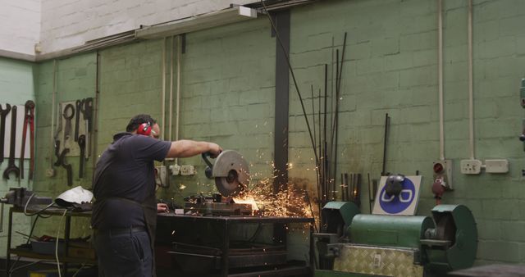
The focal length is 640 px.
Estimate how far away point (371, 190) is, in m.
4.25
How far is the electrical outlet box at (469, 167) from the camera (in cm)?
379.1
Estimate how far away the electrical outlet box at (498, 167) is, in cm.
370.5
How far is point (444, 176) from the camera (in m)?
3.90
